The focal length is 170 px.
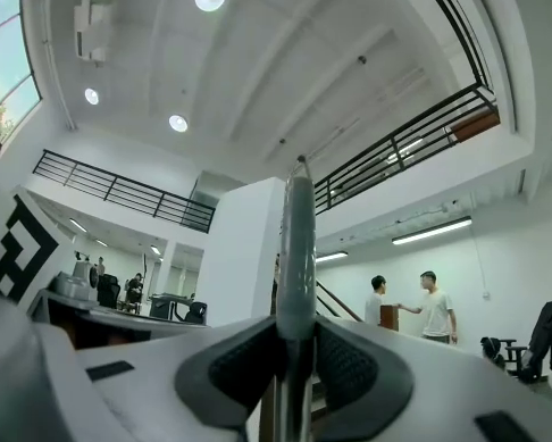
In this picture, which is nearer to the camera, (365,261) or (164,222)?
(365,261)

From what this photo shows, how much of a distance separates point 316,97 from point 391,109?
1997mm

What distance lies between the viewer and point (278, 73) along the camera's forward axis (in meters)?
3.352

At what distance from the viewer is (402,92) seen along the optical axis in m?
2.957

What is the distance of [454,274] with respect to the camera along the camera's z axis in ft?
5.204

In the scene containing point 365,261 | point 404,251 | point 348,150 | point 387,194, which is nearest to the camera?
point 387,194

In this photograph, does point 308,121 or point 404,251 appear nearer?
point 404,251

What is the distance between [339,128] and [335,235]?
3.612 metres

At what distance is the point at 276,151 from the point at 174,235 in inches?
159.41

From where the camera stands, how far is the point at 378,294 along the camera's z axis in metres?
1.867

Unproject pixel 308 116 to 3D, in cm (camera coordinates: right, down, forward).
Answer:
(83.7, -293.3, 434.2)

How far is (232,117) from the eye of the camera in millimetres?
4426

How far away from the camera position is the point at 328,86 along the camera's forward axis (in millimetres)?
3457

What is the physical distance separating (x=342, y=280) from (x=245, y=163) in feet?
16.089

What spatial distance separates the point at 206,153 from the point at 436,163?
6.044m

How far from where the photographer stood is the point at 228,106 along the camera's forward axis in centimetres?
410.5

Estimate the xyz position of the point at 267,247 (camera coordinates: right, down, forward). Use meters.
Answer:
(-0.047, 0.141, 0.918)

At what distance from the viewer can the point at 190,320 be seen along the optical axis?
1725mm

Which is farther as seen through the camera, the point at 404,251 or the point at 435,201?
the point at 404,251

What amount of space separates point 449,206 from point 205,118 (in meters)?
5.836

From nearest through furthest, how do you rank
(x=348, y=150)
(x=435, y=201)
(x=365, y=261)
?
(x=435, y=201), (x=365, y=261), (x=348, y=150)

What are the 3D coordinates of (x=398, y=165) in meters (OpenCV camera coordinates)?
(1.612, -0.779, 1.910)

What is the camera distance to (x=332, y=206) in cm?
264.7
